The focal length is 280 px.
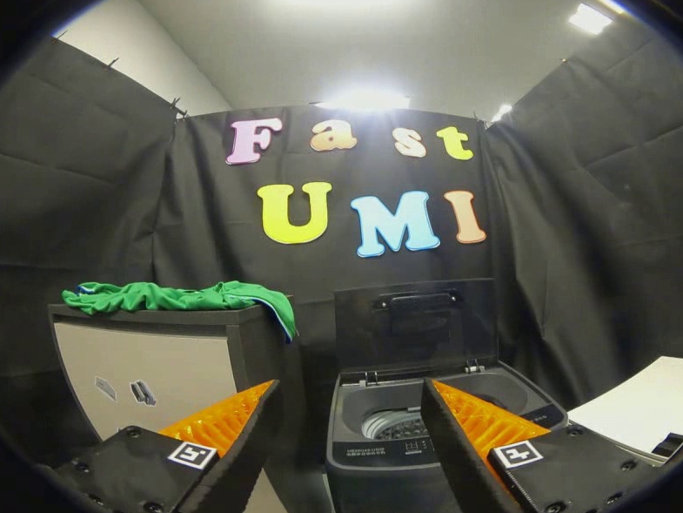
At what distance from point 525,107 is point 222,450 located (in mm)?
1759

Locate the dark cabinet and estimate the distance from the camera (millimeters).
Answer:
[159, 365], 255 millimeters

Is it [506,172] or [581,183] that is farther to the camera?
[506,172]

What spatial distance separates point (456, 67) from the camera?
2.041 metres

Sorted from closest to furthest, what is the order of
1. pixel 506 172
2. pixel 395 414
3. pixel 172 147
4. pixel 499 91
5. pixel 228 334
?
pixel 228 334 < pixel 395 414 < pixel 172 147 < pixel 506 172 < pixel 499 91

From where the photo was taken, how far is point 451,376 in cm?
50.3

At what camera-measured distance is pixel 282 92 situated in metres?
2.534

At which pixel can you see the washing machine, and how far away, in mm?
(394, 461), 264 mm

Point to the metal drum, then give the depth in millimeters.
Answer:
[394, 424], 464 millimeters

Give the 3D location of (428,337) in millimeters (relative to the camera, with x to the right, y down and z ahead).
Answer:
(177, 189, 541)

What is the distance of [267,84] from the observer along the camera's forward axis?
2.358m

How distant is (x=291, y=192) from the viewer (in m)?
1.226

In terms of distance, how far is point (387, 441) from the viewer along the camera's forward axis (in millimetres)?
310

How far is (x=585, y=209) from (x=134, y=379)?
56.07 inches

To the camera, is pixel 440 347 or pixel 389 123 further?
pixel 389 123

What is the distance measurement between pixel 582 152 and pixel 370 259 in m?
1.095

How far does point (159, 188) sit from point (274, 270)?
2.333 ft

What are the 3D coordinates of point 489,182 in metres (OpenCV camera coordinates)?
(0.763, -0.456, 1.301)

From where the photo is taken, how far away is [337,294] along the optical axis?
22.29 inches

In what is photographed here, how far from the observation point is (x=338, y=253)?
116.0 cm
